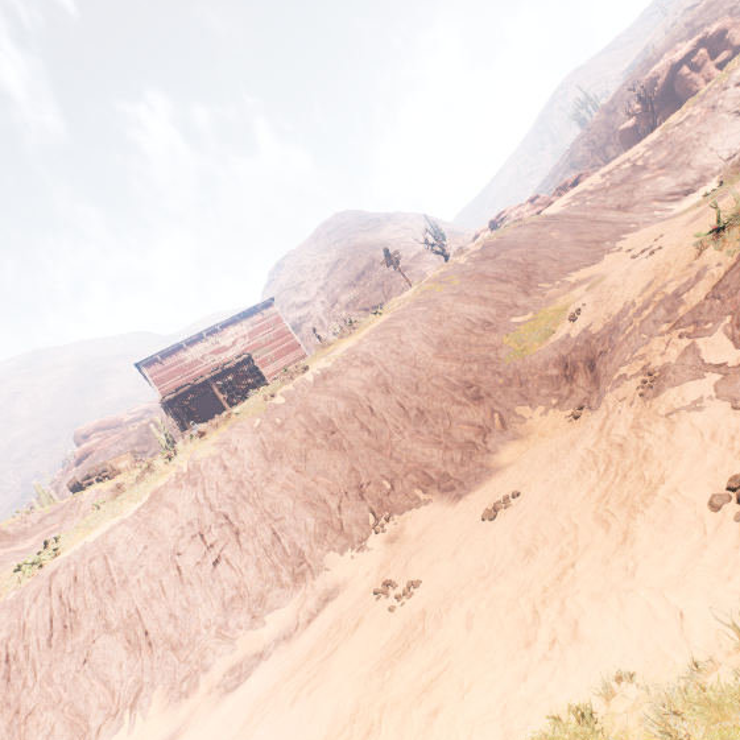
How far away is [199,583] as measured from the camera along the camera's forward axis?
11403mm

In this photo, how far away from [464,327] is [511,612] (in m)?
11.6

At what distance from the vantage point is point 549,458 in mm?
8277

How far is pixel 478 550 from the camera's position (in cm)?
660

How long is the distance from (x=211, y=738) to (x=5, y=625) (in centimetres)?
919

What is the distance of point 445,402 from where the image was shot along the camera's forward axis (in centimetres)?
1286

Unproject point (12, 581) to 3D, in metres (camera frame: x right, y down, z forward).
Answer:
(-11.89, 7.01, 14.98)

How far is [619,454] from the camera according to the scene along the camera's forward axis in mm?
5755

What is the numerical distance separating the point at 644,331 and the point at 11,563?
22683mm

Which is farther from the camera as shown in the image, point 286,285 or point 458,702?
point 286,285

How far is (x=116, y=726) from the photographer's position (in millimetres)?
9656

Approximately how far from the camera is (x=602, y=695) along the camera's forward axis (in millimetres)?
3066

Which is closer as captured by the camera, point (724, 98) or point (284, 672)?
point (284, 672)

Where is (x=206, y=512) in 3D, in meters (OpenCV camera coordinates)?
(-4.61, 4.02, 12.38)

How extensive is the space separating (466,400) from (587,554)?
8.10 meters

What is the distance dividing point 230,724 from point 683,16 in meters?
92.6

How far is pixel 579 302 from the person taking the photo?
11976mm

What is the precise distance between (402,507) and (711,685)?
8363mm

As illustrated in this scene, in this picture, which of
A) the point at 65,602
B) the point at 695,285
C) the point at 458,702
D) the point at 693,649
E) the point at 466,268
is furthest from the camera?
the point at 466,268

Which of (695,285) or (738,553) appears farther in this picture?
(695,285)

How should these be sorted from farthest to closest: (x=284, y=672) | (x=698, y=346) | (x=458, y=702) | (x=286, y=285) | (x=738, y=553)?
(x=286, y=285)
(x=284, y=672)
(x=698, y=346)
(x=458, y=702)
(x=738, y=553)

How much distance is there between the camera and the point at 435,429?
12.4m

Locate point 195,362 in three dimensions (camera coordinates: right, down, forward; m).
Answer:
(-12.06, -0.61, 30.07)
